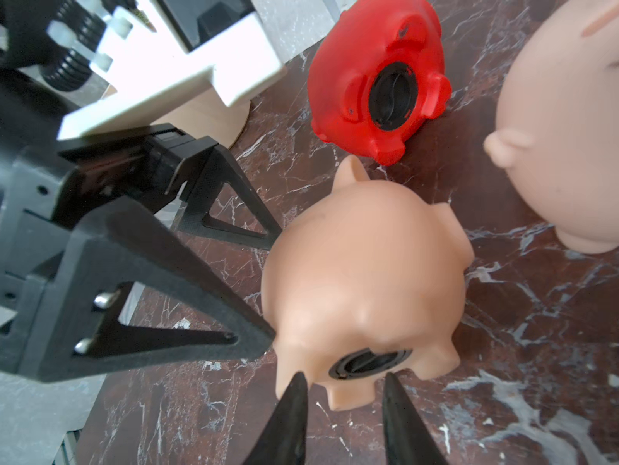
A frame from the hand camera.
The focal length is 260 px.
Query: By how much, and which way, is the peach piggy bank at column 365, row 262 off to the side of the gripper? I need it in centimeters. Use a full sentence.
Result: For the fingers to line up with the peach piggy bank at column 365, row 262, the hand should shift 0.9 cm right.
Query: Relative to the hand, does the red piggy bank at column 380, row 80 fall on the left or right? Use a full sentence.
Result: The side of the gripper that the red piggy bank at column 380, row 80 is on is the right.
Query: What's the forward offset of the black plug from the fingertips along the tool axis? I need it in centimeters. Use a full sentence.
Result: The along-axis distance from the fingertips to the black plug works out to 2.3 cm.
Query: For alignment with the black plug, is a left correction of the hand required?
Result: no
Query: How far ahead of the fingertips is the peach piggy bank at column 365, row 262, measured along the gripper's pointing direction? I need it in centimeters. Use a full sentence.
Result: The axial distance from the jaws to the peach piggy bank at column 365, row 262 is 3.2 cm.
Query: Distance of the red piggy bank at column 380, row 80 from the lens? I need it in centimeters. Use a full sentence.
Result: The red piggy bank at column 380, row 80 is at a depth of 18.8 cm.
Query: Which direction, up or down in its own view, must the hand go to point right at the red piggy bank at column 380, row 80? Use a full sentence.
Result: The gripper, to aim squarely at the red piggy bank at column 380, row 80, must move in the image up.
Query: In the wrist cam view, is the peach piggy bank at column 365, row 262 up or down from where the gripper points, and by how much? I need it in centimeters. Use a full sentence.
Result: In the tool frame, the peach piggy bank at column 365, row 262's up/down displacement from the approach line is 2.8 cm up.
